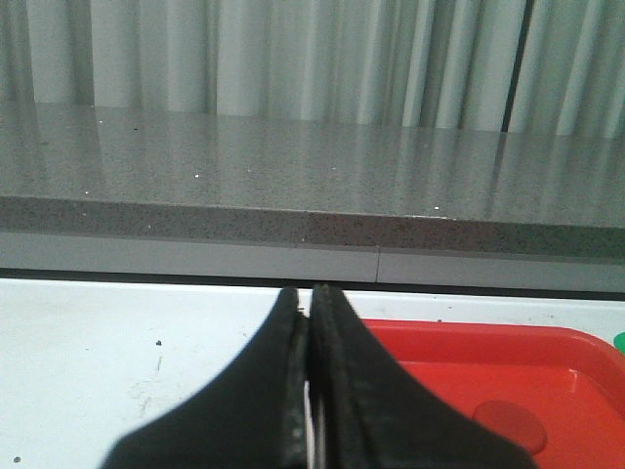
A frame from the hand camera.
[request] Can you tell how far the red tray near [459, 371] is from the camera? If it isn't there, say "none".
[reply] Approximately 42.2cm.
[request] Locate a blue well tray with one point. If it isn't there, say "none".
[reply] none
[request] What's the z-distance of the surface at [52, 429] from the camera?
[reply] Approximately 33.6cm.
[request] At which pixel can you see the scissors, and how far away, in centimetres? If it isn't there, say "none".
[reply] none
